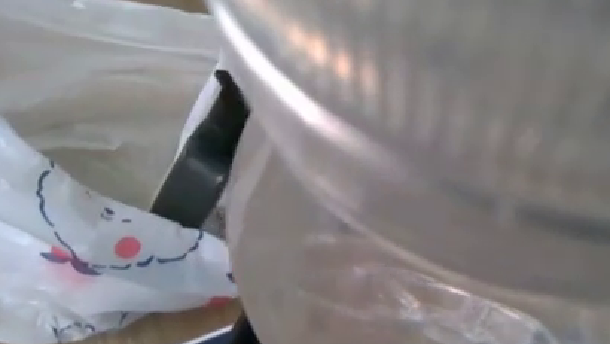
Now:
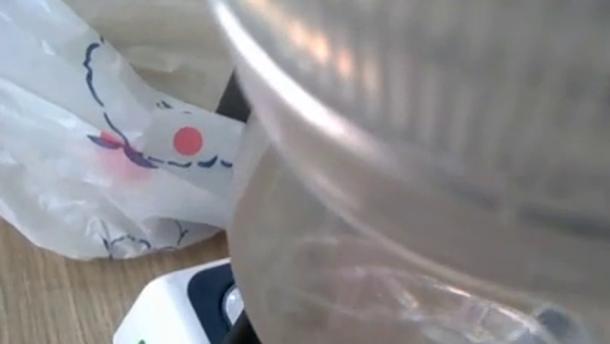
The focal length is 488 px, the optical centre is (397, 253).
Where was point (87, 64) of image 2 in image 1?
[39, 193]
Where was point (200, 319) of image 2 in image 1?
out of view
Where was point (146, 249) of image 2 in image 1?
[91, 332]
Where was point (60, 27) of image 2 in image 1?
[16, 162]
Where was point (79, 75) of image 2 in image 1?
[33, 203]
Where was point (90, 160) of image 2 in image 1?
[43, 274]
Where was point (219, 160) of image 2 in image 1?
[155, 258]
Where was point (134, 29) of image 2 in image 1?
[80, 109]
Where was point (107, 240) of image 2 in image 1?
[57, 328]
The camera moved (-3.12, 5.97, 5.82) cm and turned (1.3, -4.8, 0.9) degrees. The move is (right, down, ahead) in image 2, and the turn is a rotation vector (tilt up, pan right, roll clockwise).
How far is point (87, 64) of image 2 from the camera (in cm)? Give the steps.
Same point in image 1: (39, 193)
Lens distortion: small
Without the rotation = (39, 193) rotated by (-1.3, 4.8, -0.9) degrees = (98, 212)
Parallax in y = 212 - 64 = 148 px
Pixels from centre = 212 - 253 = -41 px
Depth = (focal length × move down - pixels from centre × move ahead) / parallax = (488 × 5.97 - (-41) × 5.82) / 148 = (2913.36 - (-238.62)) / 148 = 3151.98 / 148 = 21.3 cm
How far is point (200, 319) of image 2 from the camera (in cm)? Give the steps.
Same point in image 1: out of view, so can't triangulate
Depth by eye ≈ 19.0 cm
